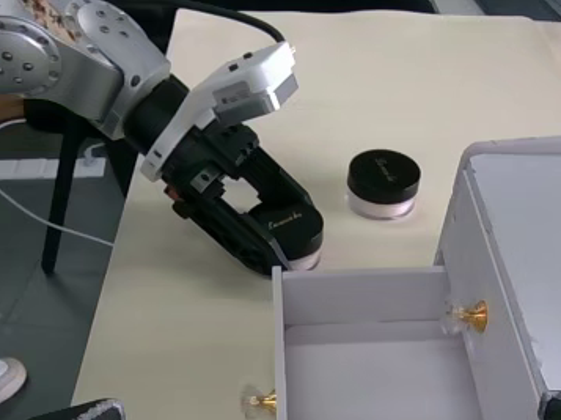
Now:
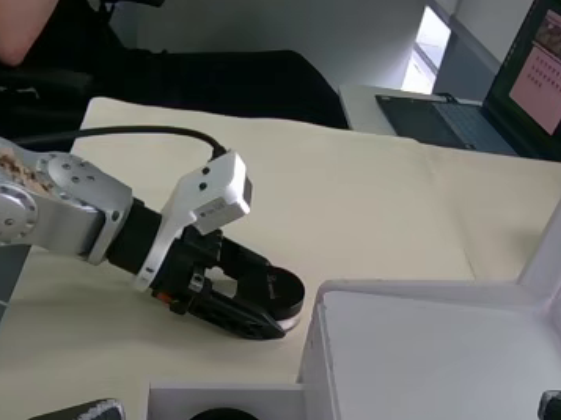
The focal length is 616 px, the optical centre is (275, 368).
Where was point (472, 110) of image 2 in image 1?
out of view
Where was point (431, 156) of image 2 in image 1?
[548, 33]
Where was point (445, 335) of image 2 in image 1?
out of view
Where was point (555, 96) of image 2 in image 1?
out of view
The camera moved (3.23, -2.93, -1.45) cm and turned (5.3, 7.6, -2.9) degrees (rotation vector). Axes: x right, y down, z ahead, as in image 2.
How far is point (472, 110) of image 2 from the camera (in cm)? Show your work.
In image 1: out of view, so can't triangulate
Depth ≈ 120.1 cm
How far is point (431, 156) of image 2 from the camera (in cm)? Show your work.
In image 1: (548, 33)
Lens distortion: too large to triangulate
Depth ≈ 73.1 cm
